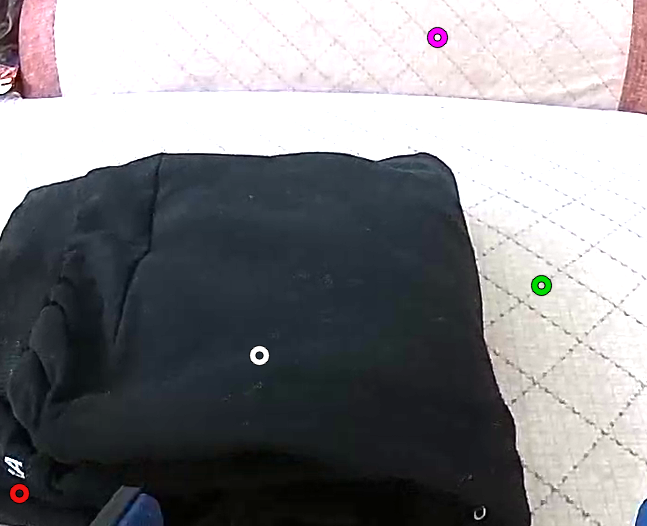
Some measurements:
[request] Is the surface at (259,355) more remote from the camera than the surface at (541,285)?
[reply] no
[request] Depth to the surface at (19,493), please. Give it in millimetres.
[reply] approximately 151 millimeters
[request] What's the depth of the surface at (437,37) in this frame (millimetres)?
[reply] approximately 526 millimeters
